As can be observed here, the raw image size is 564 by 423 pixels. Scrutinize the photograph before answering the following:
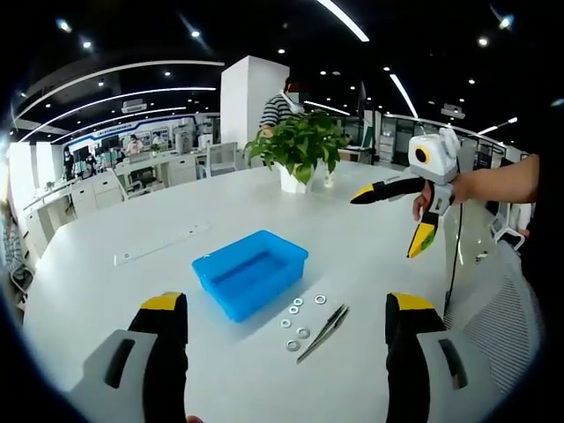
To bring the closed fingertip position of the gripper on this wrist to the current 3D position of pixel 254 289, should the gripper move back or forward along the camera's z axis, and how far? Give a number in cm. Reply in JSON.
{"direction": "forward", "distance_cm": 11.4}

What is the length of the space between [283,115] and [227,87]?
8.486 feet

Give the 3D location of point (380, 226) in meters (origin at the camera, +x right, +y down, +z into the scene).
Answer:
(0.280, 0.045, 0.502)

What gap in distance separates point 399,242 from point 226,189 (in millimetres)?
710

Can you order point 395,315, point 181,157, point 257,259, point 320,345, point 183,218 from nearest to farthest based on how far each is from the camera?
point 395,315, point 320,345, point 257,259, point 183,218, point 181,157

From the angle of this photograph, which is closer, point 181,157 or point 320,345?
point 320,345

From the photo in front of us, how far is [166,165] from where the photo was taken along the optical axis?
7.667ft

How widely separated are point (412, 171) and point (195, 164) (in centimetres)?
268.4

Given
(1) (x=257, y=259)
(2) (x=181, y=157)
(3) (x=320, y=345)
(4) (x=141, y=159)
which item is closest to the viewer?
(3) (x=320, y=345)

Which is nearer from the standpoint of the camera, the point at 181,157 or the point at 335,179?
the point at 335,179

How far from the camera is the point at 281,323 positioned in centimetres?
23.1

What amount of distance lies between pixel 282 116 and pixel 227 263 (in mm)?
1411

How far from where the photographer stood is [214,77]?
3.466 meters

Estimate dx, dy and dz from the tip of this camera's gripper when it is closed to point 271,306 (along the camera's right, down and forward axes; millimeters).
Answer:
(-25, 88, 146)

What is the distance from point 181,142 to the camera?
2724mm

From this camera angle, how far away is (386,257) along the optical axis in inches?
14.39

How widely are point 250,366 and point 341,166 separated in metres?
1.453

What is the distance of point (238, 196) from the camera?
72.6cm

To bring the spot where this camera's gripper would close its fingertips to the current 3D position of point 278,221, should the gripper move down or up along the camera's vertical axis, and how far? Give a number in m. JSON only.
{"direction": "up", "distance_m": 0.031}

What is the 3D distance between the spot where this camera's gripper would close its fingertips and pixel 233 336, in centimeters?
16.3

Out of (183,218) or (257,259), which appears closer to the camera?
(257,259)

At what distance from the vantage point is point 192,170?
7.819 ft

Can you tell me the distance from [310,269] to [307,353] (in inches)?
6.91

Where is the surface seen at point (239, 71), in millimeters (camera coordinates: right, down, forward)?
(-868, -2607, 2669)

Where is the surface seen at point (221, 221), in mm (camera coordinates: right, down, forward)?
(-189, 29, 526)

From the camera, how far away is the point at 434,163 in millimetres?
191

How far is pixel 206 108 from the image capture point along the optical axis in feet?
16.526
